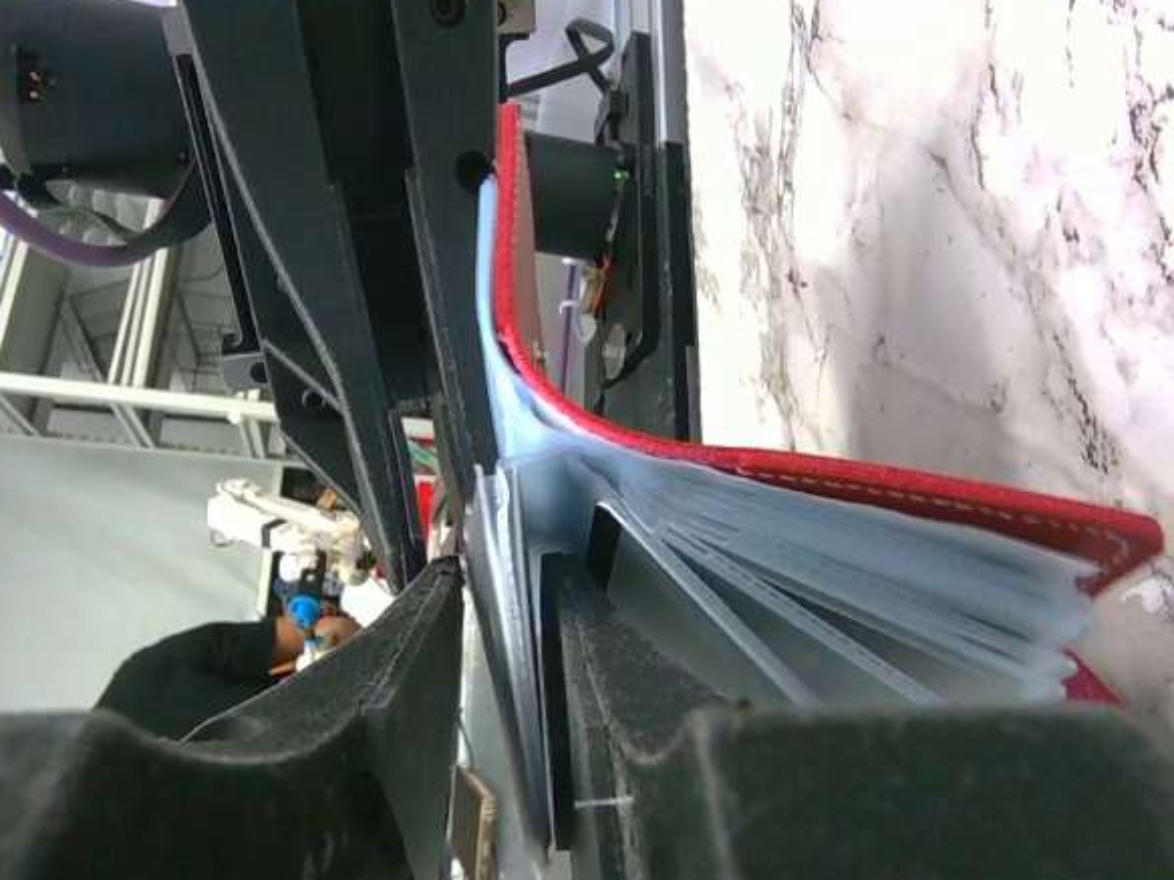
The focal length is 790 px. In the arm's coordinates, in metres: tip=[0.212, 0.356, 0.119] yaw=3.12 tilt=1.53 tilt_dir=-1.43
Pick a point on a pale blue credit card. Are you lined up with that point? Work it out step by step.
Pale blue credit card: pixel (506, 510)
Going straight down, the gripper lands at: (505, 568)
Error right in the image ≈ 0.018 m
Error up in the image ≈ 0.003 m
Image right, in the arm's axes = (cos(yaw), sin(yaw)) = (cos(3.12), sin(3.12)) = (-1.000, 0.022)
Image up, in the arm's axes = (-sin(yaw), cos(yaw)) = (-0.022, -1.000)
Move = error right × image right + error up × image up = 0.018 × (-1.000, 0.022) + 0.003 × (-0.022, -1.000) = (-0.018, -0.003) m
Goal = tip + move = (0.212, 0.356) + (-0.018, -0.003) = (0.194, 0.353) m
Length of the move = √((-0.018)² + (-0.003)²) = 0.018 m
Lined up (within 0.02 m)? 0.018 < 0.02, so yes
